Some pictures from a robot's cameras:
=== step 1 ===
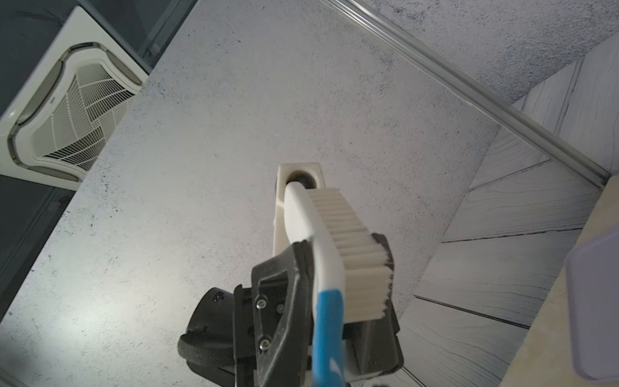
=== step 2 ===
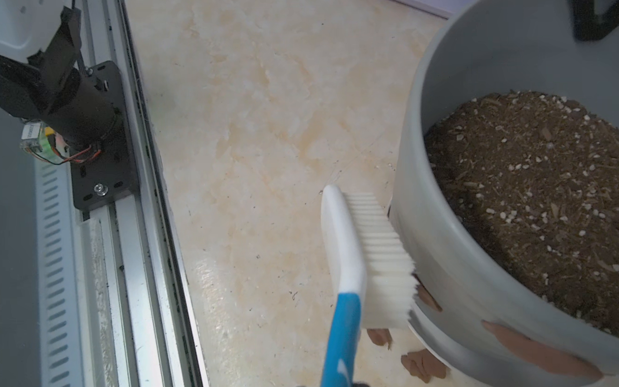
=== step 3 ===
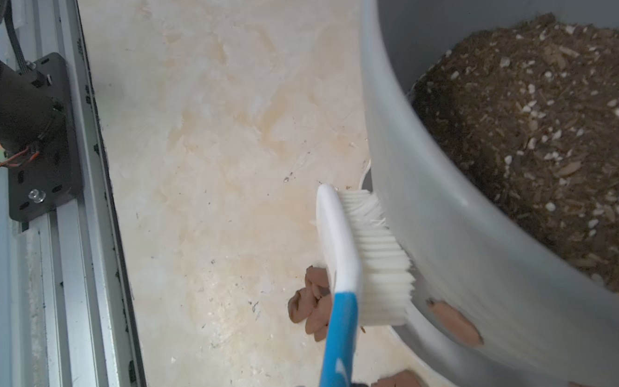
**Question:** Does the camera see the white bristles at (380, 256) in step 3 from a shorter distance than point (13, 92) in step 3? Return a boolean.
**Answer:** true

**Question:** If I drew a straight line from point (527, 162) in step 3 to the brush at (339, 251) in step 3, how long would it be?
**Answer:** roughly 9.7 centimeters

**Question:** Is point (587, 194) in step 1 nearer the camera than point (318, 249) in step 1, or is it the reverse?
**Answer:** point (318, 249) in step 1

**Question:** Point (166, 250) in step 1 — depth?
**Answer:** roughly 67.8 centimeters

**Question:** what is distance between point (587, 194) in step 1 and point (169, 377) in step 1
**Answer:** roughly 97.3 centimeters

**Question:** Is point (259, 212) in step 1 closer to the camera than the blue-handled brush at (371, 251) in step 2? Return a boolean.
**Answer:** false

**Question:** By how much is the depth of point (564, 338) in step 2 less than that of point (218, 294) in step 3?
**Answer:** 14.8 centimeters

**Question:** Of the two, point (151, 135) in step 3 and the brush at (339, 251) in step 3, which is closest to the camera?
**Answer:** the brush at (339, 251) in step 3

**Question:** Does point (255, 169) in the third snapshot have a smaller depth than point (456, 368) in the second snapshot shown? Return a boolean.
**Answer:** false

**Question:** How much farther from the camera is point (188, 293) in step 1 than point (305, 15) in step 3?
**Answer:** 32.5 centimeters

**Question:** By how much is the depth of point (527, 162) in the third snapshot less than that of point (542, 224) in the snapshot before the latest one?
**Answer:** 4.7 centimeters

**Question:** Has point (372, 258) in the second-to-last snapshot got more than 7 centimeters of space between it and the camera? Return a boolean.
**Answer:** true

